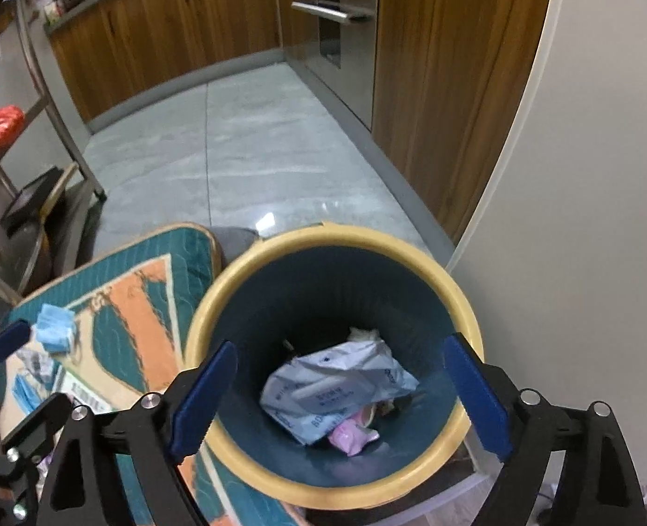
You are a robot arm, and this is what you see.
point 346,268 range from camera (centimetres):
31
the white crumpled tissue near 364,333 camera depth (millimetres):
407
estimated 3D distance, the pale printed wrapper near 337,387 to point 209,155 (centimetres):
81
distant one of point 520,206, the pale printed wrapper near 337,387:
pale printed wrapper near 337,387
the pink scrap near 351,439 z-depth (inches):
13
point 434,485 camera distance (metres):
0.34
